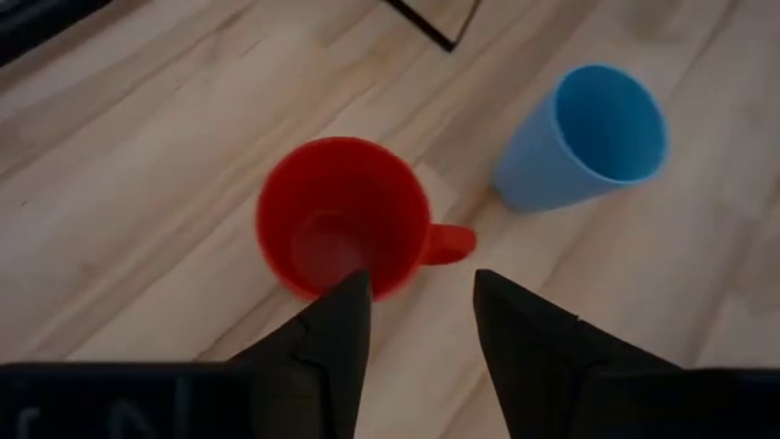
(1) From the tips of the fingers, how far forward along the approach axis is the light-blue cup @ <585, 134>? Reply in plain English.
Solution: Measured along the approach axis, the fingertips are short of the light-blue cup @ <585, 134> by 18.8 centimetres.
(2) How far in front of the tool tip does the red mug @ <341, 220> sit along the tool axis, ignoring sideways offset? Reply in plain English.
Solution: Counting only the direction the gripper points, the red mug @ <341, 220> is ahead of the jaw tips by 16.5 centimetres.
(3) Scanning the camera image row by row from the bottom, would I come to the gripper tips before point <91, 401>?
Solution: No.
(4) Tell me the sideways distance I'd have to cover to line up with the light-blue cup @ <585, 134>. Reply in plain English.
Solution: With respect to the gripper tips, the lateral displacement of the light-blue cup @ <585, 134> is 12.6 centimetres right.
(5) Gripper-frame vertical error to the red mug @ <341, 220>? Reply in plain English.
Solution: In the gripper frame, the vertical correction needed to align with the red mug @ <341, 220> is 3.7 centimetres down.
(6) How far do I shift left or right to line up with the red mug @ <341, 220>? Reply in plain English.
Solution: Laterally, the red mug @ <341, 220> lies away from the gripper tips by 4.7 centimetres left.
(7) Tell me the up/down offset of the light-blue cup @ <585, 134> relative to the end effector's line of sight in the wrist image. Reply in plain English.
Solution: According to the wrist camera, the light-blue cup @ <585, 134> sits relative to the claw's center line at 2.0 centimetres up.
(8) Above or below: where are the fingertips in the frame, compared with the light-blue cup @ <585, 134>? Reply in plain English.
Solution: In the frame, the fingertips are below the light-blue cup @ <585, 134>.
